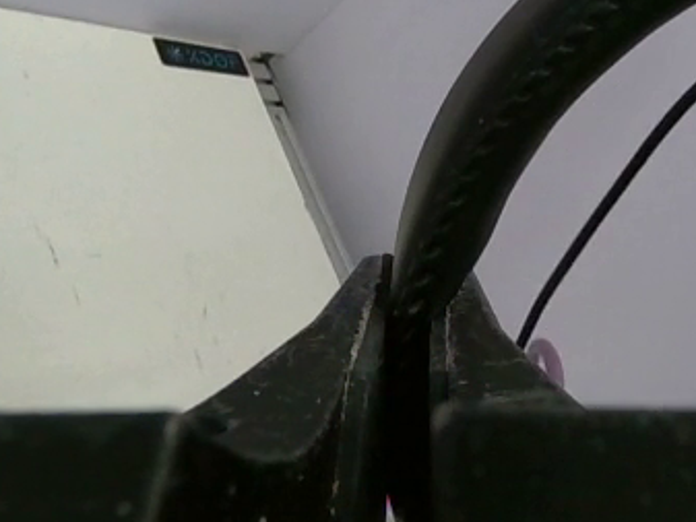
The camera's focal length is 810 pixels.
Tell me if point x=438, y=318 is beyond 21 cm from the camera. nope
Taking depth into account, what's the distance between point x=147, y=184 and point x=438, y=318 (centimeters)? about 63.1 cm
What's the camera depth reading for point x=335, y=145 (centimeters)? about 89.8 cm
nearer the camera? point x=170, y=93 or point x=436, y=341 point x=436, y=341
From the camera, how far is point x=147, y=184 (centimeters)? about 71.0 cm
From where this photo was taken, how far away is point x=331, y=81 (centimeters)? about 89.6 cm
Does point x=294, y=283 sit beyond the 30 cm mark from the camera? yep
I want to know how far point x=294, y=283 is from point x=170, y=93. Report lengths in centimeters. about 21.4 cm
